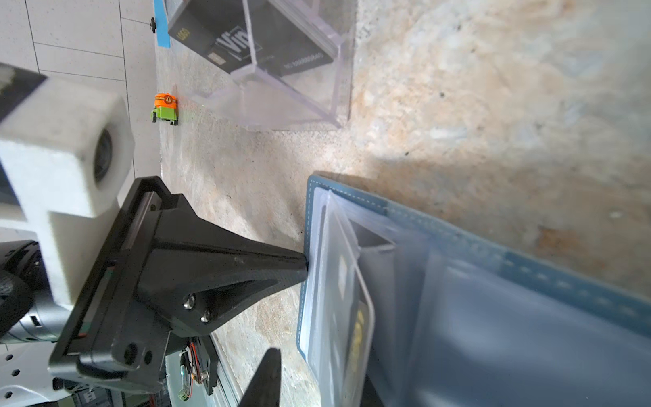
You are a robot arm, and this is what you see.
### Tell me the distance from the viewpoint to the surface at (x=175, y=293). Give it in metres. Format: JSON
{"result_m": 0.120}

### Next, the distance between the orange-green toy seen at (x=165, y=108) and the surface at (x=175, y=293). Give it in metres. Format: JSON
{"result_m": 0.322}

### Depth estimate for the orange-green toy seen at (x=165, y=108), please. Give it in metres. Format: JSON
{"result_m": 0.356}

